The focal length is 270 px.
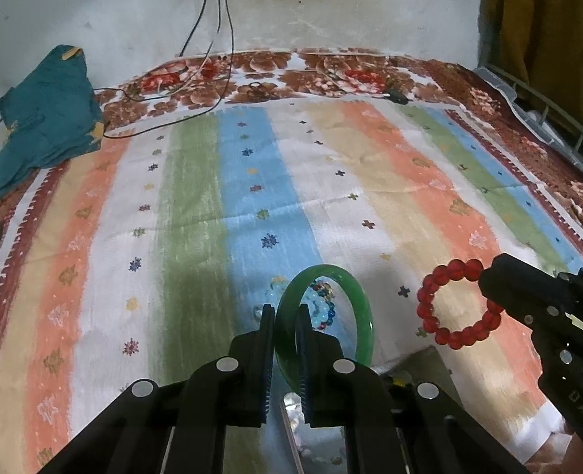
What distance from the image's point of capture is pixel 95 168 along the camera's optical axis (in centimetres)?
47.7

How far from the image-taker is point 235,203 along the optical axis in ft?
1.33

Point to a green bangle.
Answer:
(324,319)

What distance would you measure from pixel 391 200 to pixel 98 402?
1.594 ft

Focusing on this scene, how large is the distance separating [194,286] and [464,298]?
0.34 m

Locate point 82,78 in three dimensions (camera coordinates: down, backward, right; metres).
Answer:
(-0.564, -0.619, -0.720)

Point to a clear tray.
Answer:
(315, 465)

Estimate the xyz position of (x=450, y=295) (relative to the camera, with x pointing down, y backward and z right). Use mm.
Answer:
(74, -304, 205)

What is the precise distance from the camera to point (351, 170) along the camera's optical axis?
0.46 metres

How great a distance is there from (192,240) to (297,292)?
0.27 metres

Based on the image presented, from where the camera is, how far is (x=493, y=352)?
0.803 ft

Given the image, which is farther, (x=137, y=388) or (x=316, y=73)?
(x=316, y=73)

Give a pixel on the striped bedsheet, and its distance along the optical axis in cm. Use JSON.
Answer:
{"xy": [191, 203], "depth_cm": 40.5}

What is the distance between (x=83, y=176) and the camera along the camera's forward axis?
460 mm

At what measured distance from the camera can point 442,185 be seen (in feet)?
1.49

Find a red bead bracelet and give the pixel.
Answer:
[458, 305]

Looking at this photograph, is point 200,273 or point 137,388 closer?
point 137,388

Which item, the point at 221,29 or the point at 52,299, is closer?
the point at 52,299

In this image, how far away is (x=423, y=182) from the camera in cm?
45.5

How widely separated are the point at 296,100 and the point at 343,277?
2.195 ft

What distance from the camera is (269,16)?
2.334ft
